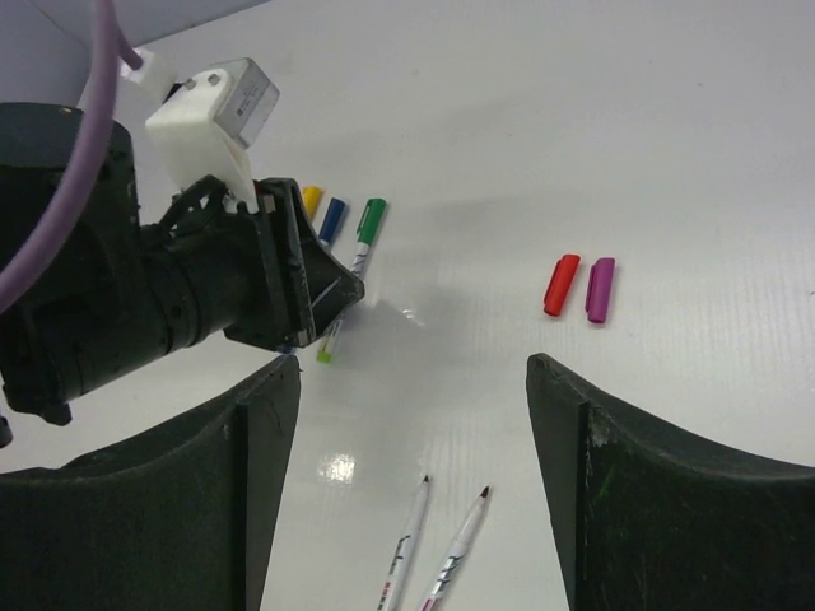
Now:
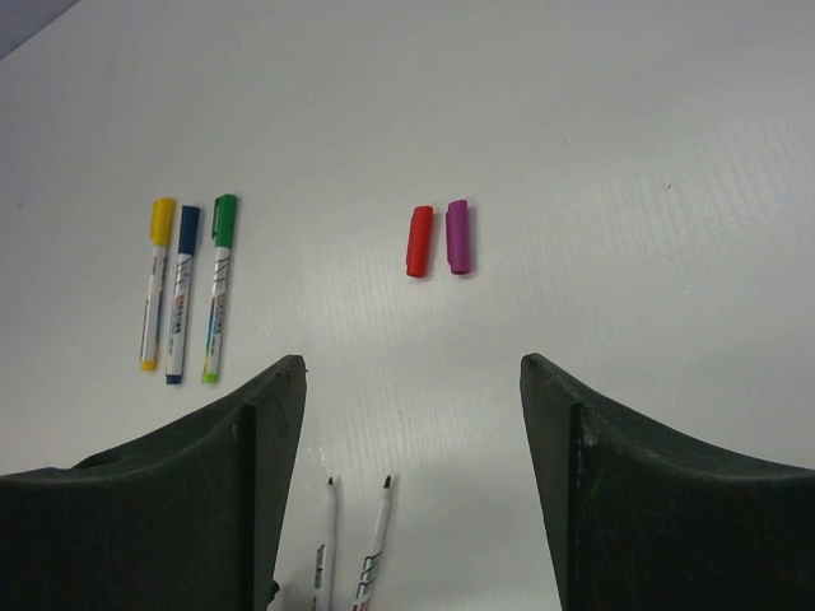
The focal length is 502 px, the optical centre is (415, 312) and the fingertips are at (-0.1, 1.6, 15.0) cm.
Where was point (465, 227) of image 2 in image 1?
[609, 282]
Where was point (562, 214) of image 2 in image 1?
[703, 292]
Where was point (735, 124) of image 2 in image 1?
out of view
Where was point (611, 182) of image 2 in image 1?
[756, 276]
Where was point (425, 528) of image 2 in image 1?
[513, 542]
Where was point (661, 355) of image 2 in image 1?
[777, 438]
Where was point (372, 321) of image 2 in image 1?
[498, 345]
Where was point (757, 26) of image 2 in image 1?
out of view
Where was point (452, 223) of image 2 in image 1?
[598, 276]
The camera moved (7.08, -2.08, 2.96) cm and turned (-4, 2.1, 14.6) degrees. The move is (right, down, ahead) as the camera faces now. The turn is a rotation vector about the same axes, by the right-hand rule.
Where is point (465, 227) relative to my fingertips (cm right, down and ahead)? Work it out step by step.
Match in image 1: (609, 282)
Lens distortion: small
With the camera's turn undone = (609, 282) rotated by (4, -2.1, -14.6) degrees = (572, 202)
Shift in x = 572 - 465 = 107 px
Pixels from centre = 572 - 415 = 157 px
Depth = (focal length · move right - pixels from centre · move ahead) / shift = (502 · 7.08 - 157 · 2.96) / 107 = (3554.16 - 464.72) / 107 = 3089.44 / 107 = 28.9 cm
Right of the camera = (x - centre x) · depth / focal length = (465 - 415) · 28.9 / 502 = 2.9 cm
Down from the camera = (y - centre y) · depth / focal length = (227 - 312) · 28.9 / 502 = -4.9 cm
Offset = (right, down, depth) - fingertips = (2.9, -4.9, 28.9) - (-0.1, 1.6, 15.0) = (3.0, -6.5, 13.9) cm
If I closed now, would that point be between the fingertips? no
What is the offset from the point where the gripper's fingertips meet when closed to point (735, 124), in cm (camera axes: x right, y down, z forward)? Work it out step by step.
Match in image 1: out of view, so can't triangulate
Estimated depth ≈ 23.8 cm
Right of the camera ≈ 15.4 cm
Down from the camera ≈ -9.1 cm
Offset = (right, down, depth) - fingertips = (15.4, -9.1, 23.8) - (-0.1, 1.6, 15.0) = (15.5, -10.7, 8.8) cm
If I closed now, would that point be between the fingertips? no
